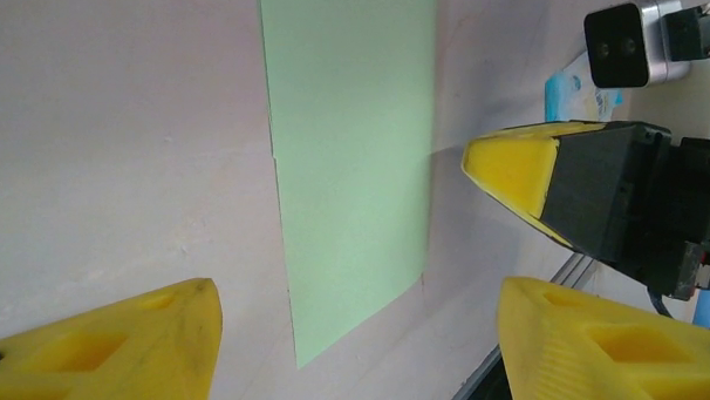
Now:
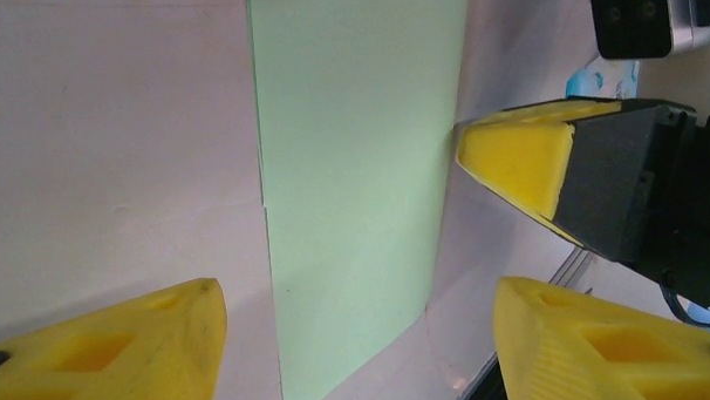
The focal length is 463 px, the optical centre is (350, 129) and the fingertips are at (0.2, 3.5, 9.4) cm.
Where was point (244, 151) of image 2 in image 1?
[257, 111]
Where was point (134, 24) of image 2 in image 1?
[178, 2]
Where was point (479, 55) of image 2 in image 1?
[455, 50]
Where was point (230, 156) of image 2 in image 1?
[246, 113]
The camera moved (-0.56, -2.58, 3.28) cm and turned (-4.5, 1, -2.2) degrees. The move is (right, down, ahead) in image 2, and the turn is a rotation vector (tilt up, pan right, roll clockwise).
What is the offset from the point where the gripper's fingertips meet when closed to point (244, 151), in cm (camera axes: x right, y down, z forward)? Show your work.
Match in image 1: (257, 111)
Lens distortion: small
With the camera's turn undone = (257, 111) rotated by (4.5, -1, 2.2) degrees = (249, 71)
Disparity in y = 71 − 151 = -80 px
Pixels from centre = 71 − 129 = -58 px
Depth = (focal length × move down − pixels from centre × move ahead) / disparity = (463 × (-2.58) − (-58) × 3.28) / (-80) = (-1194.54 − (-190.24)) / (-80) = -1004.3 / (-80) = 12.6 cm
Right of the camera = (x − centre x) × depth / focal length = (244 − 350) × 12.6 / 463 = -2.9 cm
Down from the camera = (y − centre y) × depth / focal length = (151 − 129) × 12.6 / 463 = 0.6 cm
Offset = (right, down, depth) − fingertips = (-2.9, 0.6, 12.6) − (0.2, 3.5, 9.4) = (-3.1, -2.9, 3.2) cm
Between the fingers? no
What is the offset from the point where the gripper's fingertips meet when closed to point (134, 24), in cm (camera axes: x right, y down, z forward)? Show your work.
Match in image 1: (178, 2)
Lens distortion: small
With the camera's turn undone = (178, 2) rotated by (4.5, -1, 2.2) degrees = (170, -46)
Disparity in y = -46 − 24 = -70 px
Pixels from centre = -46 − 129 = -175 px
Depth = (focal length × move down − pixels from centre × move ahead) / disparity = (463 × (-2.58) − (-175) × 3.28) / (-70) = (-1194.54 − (-574)) / (-70) = -620.54 / (-70) = 8.9 cm
Right of the camera = (x − centre x) × depth / focal length = (134 − 350) × 8.9 / 463 = -4.2 cm
Down from the camera = (y − centre y) × depth / focal length = (24 − 129) × 8.9 / 463 = -2.0 cm
Offset = (right, down, depth) − fingertips = (-4.2, -2.0, 8.9) − (0.2, 3.5, 9.4) = (-4.4, -5.5, -0.5) cm
Between the fingers? no
